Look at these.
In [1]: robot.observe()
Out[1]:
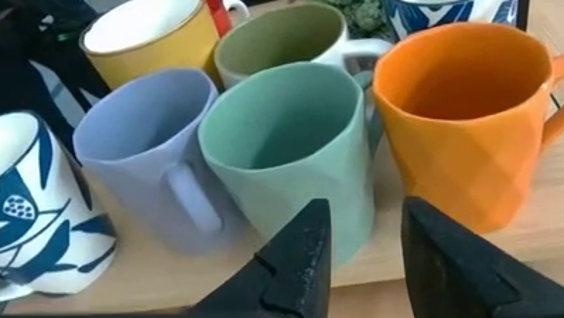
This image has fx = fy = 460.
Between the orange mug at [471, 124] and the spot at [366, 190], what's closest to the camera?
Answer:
the orange mug at [471, 124]
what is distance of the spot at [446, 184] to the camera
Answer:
around 22.9cm
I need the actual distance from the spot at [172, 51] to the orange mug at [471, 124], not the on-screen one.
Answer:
around 20.2cm
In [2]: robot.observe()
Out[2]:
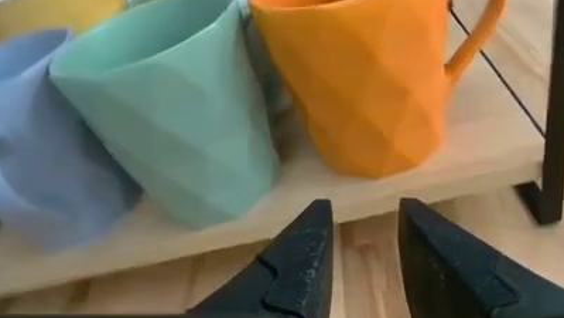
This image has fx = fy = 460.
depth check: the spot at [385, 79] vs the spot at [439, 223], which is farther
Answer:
the spot at [385, 79]
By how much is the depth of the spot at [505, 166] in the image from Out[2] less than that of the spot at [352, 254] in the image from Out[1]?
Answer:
6.6cm
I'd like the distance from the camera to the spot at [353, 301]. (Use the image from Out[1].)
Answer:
around 30.8cm
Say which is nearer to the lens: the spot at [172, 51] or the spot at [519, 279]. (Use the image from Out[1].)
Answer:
the spot at [519, 279]
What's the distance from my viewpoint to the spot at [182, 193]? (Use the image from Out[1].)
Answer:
around 24.8cm
